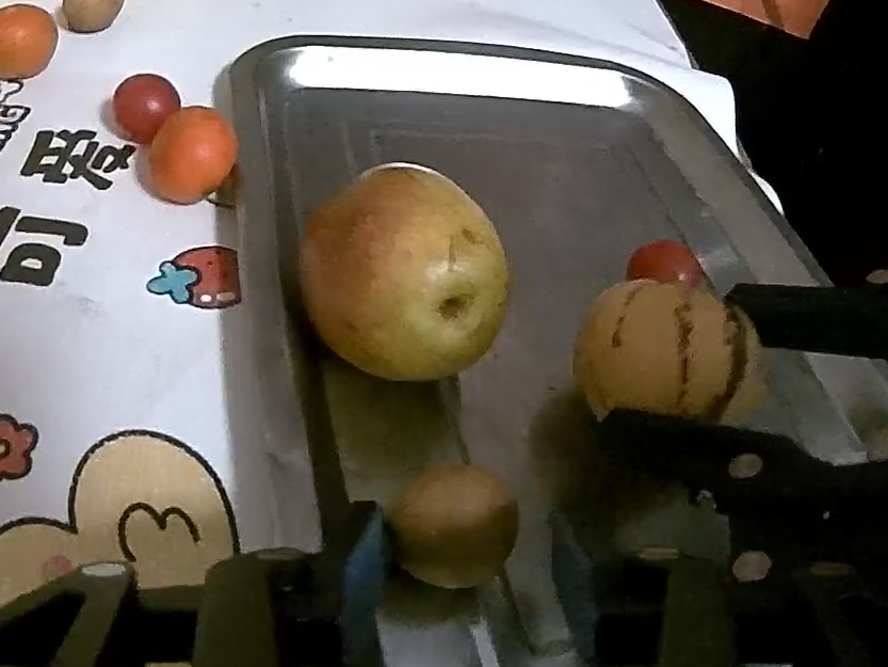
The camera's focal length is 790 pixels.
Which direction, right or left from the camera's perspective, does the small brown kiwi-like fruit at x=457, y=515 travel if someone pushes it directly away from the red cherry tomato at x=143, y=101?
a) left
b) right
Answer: b
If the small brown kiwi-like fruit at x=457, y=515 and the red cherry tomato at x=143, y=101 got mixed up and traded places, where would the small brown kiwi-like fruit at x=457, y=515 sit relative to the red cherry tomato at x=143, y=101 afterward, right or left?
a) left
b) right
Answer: a
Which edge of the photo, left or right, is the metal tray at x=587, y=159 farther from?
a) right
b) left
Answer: b
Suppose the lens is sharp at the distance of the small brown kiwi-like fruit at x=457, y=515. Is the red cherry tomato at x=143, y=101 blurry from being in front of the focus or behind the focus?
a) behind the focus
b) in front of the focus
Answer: a
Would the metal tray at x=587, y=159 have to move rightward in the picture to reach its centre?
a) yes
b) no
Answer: b
